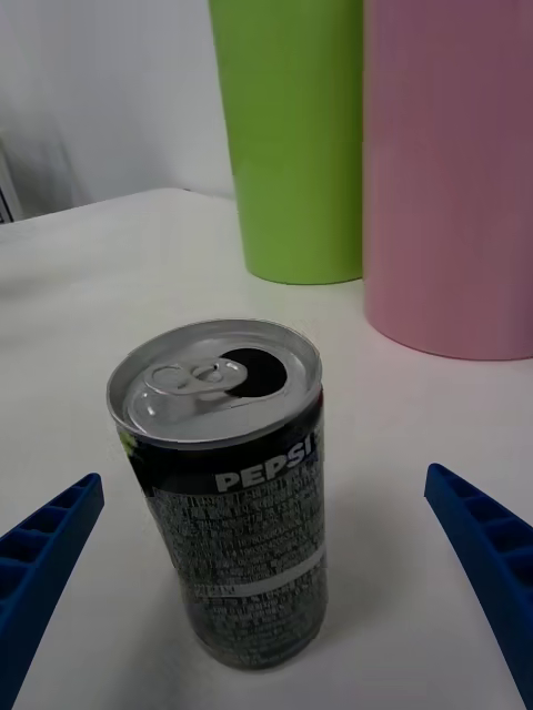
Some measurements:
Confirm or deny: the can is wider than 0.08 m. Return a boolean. false
